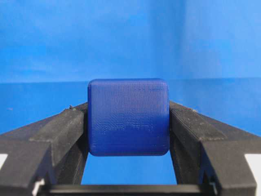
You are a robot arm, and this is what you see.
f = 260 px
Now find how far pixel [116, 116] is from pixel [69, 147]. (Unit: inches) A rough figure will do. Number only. 1
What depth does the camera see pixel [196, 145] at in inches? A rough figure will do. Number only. 4
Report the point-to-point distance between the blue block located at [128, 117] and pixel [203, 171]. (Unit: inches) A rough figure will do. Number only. 2
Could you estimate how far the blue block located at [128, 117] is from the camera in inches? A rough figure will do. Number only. 5
